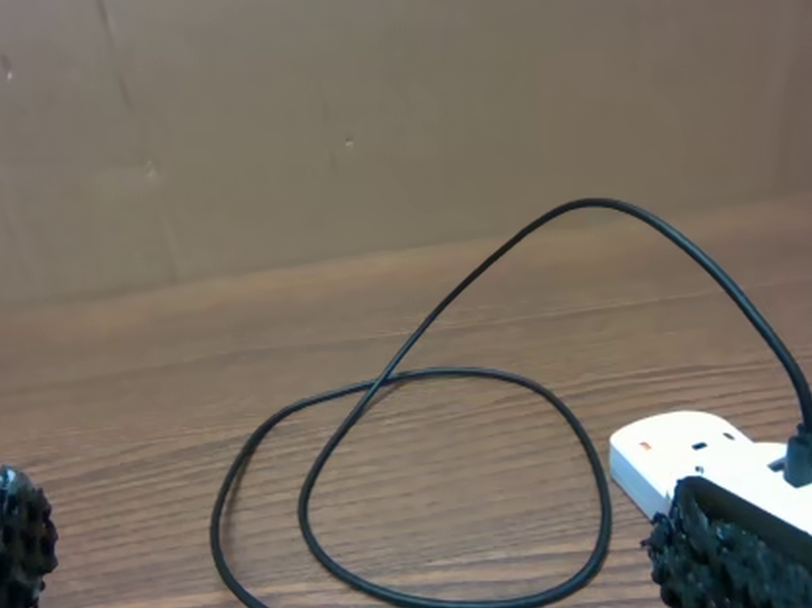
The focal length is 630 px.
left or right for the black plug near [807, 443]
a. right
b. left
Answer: a
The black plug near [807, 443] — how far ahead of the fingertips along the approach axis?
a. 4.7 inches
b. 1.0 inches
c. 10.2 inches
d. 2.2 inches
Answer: a
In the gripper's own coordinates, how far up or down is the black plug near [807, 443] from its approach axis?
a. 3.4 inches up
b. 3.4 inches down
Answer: b
